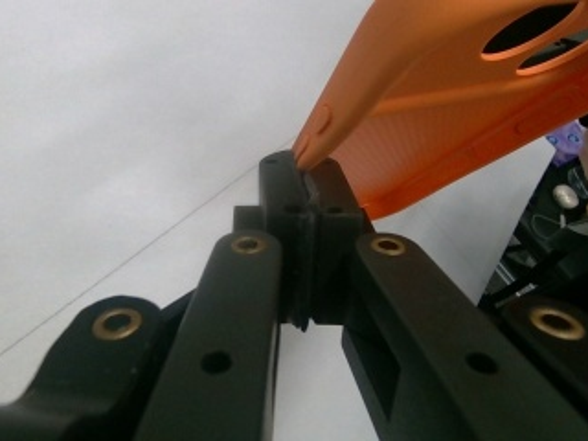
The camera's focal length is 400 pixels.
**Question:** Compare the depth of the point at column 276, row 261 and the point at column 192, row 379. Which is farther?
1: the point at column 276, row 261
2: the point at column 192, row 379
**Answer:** 1

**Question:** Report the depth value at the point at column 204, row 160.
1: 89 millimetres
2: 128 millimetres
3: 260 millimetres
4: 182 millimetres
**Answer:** 3

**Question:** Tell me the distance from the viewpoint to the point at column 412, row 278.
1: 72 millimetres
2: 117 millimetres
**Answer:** 1

